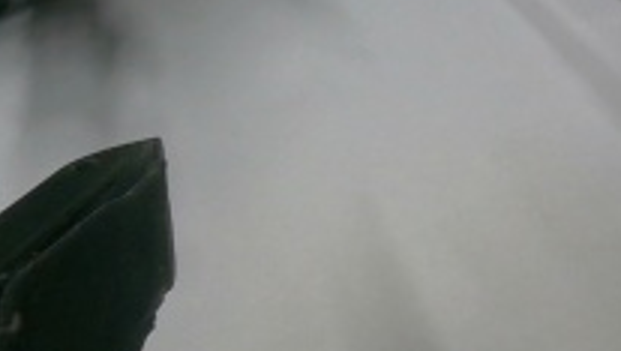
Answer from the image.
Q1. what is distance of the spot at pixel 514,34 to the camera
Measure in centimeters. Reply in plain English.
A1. Looking through the camera, the spot at pixel 514,34 is about 24.2 cm away.

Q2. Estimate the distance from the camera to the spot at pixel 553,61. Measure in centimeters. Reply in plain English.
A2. The camera sees the spot at pixel 553,61 at a depth of 22.7 cm.

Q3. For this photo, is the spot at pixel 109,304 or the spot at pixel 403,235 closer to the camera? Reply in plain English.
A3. Of the spot at pixel 403,235 and the spot at pixel 109,304, the one nearer the lens is the spot at pixel 109,304.

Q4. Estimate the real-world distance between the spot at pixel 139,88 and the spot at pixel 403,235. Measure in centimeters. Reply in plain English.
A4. The segment joining the spot at pixel 139,88 and the spot at pixel 403,235 has a length of 13.5 cm.

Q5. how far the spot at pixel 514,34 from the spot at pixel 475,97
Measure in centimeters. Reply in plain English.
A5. A string stretched from the spot at pixel 514,34 to the spot at pixel 475,97 would measure 3.8 cm.

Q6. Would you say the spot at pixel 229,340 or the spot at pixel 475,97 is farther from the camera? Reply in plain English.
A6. As for the spot at pixel 229,340 and the spot at pixel 475,97, the farther away is the spot at pixel 475,97.

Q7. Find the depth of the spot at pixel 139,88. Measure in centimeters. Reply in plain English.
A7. The spot at pixel 139,88 has a depth from the camera of 27.5 cm.

